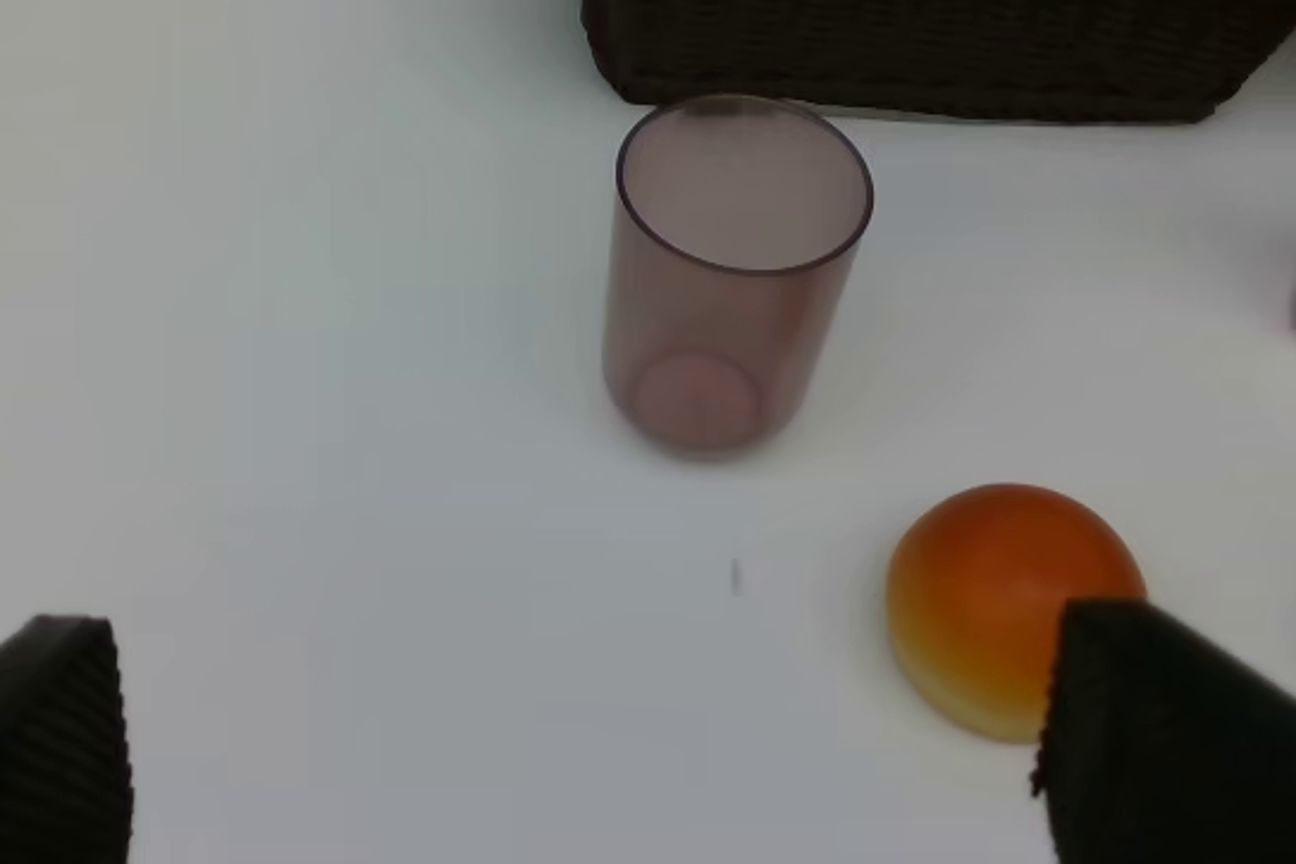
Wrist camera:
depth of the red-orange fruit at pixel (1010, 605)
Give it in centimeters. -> 38.2
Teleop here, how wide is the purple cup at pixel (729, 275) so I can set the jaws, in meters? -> 0.065
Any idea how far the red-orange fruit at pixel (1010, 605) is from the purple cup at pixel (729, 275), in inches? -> 4.5
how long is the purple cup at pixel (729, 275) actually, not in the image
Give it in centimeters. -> 11.0
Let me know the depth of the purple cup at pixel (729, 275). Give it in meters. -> 0.379
